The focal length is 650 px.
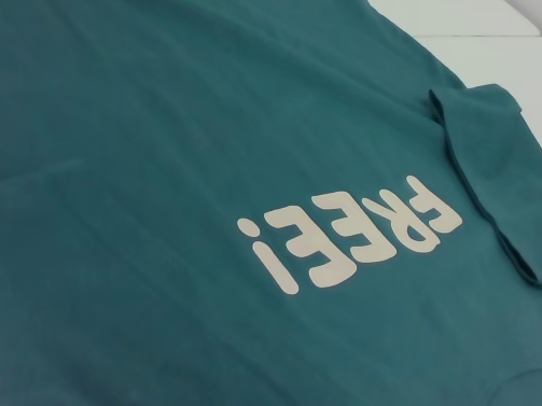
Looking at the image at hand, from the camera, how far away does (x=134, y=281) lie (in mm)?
281

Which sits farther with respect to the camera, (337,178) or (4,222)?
(337,178)

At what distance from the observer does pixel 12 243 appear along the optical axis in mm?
267

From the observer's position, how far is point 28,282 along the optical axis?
0.258 metres

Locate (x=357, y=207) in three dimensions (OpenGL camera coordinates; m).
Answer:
(0.051, -0.003, -0.392)

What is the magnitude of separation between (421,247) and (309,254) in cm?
8.4

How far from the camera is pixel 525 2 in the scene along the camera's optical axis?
0.878 meters

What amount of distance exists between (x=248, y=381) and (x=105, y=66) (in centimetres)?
21.3

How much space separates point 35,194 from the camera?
0.953 ft

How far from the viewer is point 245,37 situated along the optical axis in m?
0.476

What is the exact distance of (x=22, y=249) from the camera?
10.51 inches

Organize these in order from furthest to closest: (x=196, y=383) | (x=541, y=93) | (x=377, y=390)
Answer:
(x=541, y=93) → (x=377, y=390) → (x=196, y=383)

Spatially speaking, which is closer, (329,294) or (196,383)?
(196,383)

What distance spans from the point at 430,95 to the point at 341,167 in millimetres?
140

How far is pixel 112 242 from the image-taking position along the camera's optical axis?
29.1cm

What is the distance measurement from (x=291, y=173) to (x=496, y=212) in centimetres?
15.5

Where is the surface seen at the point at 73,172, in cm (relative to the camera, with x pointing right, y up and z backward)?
(-9.4, 1.4, -31.2)
